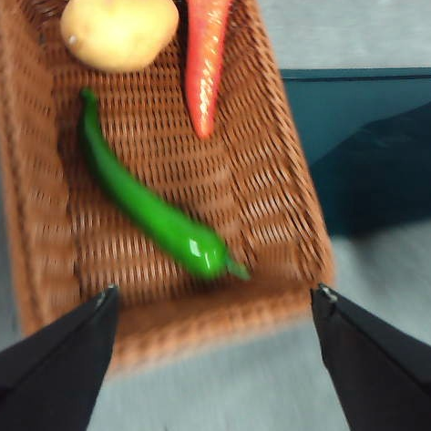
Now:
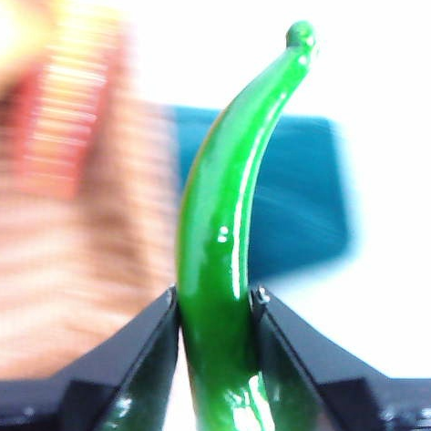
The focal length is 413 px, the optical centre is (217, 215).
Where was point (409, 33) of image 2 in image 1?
out of view
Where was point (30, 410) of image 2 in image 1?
on the gripper
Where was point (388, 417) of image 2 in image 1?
moved
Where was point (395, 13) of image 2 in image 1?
out of view
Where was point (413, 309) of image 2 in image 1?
out of view
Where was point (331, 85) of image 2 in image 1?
out of view
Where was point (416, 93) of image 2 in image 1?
out of view
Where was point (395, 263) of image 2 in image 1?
out of view
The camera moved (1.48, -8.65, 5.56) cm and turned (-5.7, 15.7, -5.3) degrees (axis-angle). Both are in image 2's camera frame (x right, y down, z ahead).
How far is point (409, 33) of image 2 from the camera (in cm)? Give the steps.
Match in image 1: out of view, so can't triangulate
Depth ≈ 59.5 cm
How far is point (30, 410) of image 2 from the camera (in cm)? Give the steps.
Match in image 1: it moves with the camera, so can't triangulate
Depth ≈ 7.7 cm
